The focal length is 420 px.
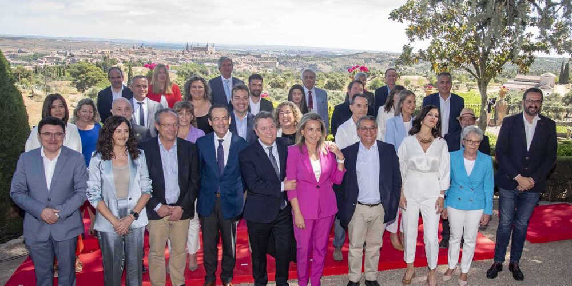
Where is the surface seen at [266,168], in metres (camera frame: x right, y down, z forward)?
(-0.20, 0.26, 4.32)

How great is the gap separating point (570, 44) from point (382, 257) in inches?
165

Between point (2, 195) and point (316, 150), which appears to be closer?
point (316, 150)

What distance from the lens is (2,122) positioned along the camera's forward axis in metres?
6.10

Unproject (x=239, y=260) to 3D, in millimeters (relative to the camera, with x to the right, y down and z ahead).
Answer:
(-601, 1516, 5414)

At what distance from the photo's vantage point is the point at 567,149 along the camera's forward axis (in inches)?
360

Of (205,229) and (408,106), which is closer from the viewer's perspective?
(205,229)

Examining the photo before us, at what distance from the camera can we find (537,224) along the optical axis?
6.83 metres

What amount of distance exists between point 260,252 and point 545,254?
4214mm

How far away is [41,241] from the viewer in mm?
4074

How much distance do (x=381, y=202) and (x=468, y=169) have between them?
1.10 metres

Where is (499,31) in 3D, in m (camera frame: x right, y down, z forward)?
(3.17, -1.67, 6.25)

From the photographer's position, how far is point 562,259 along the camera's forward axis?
5770 millimetres

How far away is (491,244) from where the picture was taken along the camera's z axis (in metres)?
6.01

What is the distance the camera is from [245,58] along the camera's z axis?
34719 mm

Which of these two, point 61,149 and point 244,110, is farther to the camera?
point 244,110

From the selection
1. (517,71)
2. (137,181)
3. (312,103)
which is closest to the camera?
(137,181)

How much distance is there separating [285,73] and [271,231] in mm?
25023

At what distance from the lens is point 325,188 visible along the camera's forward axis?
438 centimetres

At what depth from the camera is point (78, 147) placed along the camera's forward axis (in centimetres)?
509

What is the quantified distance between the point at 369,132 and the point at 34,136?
12.6 ft

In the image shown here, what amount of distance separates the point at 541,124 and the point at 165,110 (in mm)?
4413

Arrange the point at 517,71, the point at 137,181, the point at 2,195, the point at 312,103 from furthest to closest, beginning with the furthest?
the point at 517,71
the point at 312,103
the point at 2,195
the point at 137,181
